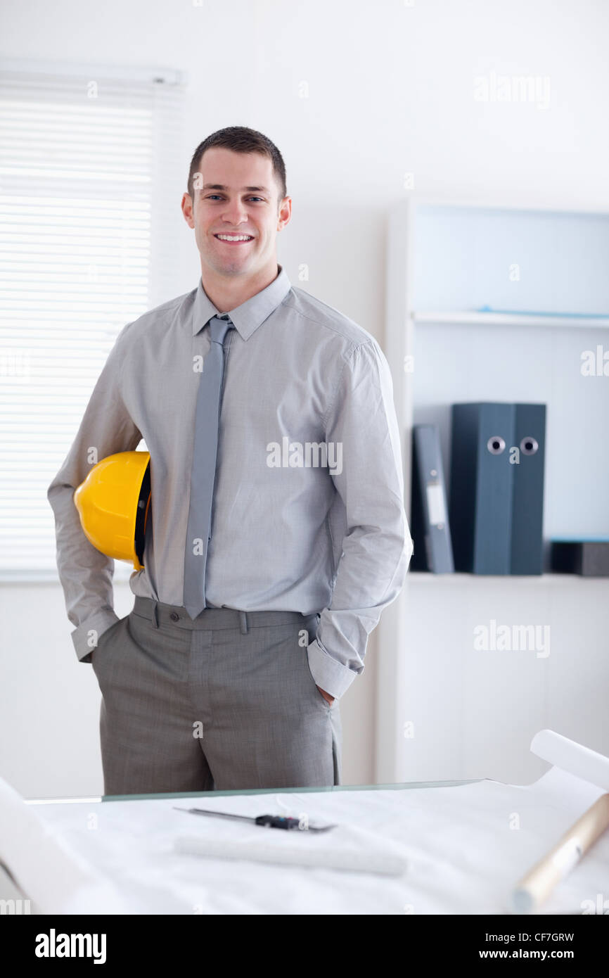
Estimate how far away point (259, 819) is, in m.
1.05
